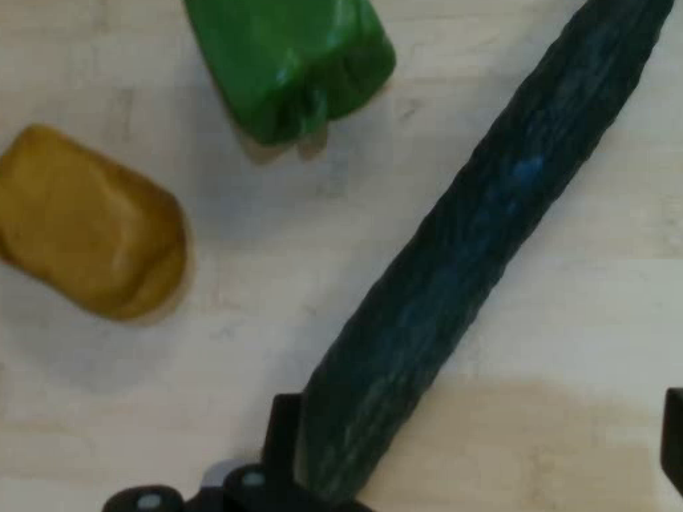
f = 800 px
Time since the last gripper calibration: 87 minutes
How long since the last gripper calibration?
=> 87 minutes
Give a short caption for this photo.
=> A cucumber, a green pepper and a brownish-yellow lump lie on a pale wooden surface by a robot gripper.
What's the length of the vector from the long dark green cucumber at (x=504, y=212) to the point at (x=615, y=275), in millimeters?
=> 62
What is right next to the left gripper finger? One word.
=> Cucumber
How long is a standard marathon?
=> A standard marathon is 42.195 kilometres long.
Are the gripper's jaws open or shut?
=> Open
